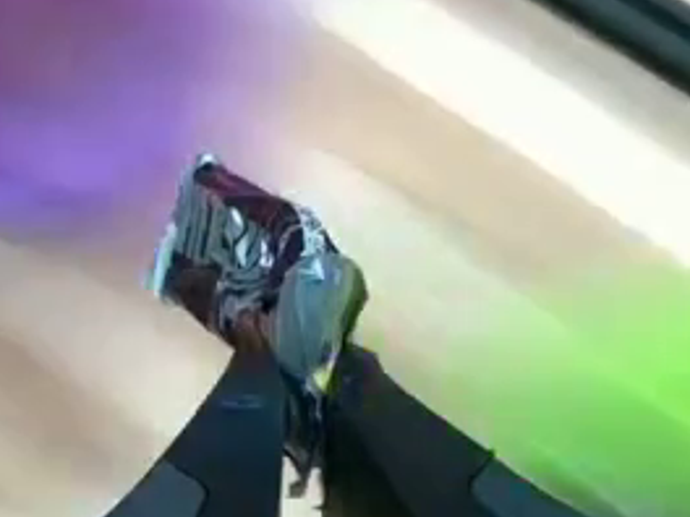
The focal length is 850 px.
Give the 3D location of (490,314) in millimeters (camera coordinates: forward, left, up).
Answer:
(312, -50, -20)

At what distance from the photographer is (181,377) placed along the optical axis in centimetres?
30.6

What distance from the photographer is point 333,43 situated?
0.330 metres

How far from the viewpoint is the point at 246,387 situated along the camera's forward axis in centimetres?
9.1

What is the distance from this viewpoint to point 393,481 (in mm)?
73

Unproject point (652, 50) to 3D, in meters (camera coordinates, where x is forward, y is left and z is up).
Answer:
(0.323, -0.109, 0.075)

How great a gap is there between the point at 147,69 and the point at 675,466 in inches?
9.27

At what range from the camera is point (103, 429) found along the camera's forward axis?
30.2 centimetres

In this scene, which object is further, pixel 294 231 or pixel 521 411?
pixel 521 411

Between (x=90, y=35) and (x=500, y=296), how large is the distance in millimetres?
182

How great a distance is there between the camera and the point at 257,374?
9.7cm

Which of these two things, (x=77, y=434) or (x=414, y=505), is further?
(x=77, y=434)

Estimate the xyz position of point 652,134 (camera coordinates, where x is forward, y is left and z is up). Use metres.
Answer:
(0.324, -0.110, 0.045)

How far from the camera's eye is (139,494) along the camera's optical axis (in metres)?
0.067

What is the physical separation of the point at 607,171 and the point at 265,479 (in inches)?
10.82

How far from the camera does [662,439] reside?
30.3 cm

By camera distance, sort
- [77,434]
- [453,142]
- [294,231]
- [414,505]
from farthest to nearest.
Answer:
1. [453,142]
2. [77,434]
3. [294,231]
4. [414,505]

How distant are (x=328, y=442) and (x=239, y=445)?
1.8 centimetres

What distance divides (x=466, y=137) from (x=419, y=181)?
0.024 meters

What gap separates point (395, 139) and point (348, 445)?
24.6cm

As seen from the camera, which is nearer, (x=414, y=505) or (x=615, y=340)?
(x=414, y=505)

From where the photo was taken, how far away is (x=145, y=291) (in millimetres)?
311

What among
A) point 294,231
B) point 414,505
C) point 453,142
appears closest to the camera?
point 414,505
